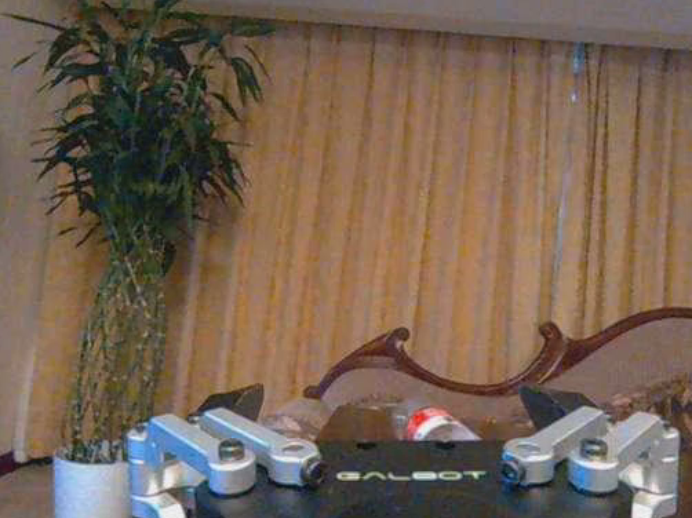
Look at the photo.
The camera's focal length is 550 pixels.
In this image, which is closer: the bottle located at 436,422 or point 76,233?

the bottle located at 436,422

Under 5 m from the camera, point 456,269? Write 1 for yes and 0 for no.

1

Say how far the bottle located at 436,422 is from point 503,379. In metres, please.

approximately 2.03 m

